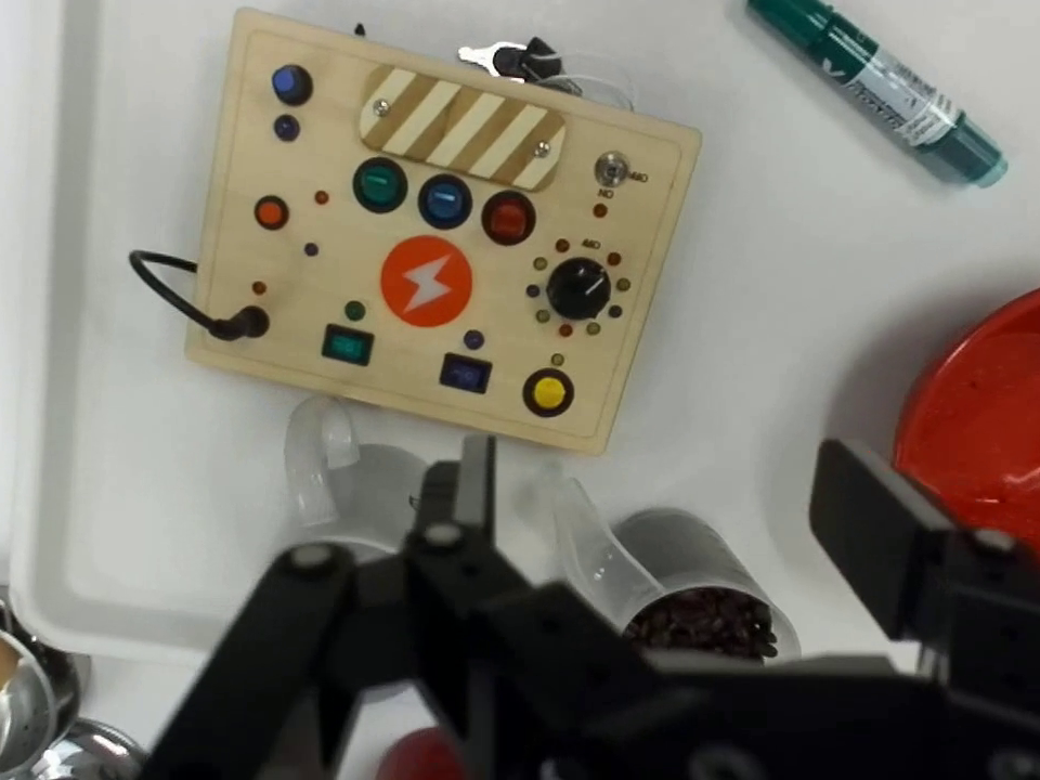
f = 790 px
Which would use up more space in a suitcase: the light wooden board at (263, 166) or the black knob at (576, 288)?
The light wooden board.
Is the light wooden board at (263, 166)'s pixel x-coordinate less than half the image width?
Yes.
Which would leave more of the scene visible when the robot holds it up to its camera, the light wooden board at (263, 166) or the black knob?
The black knob.
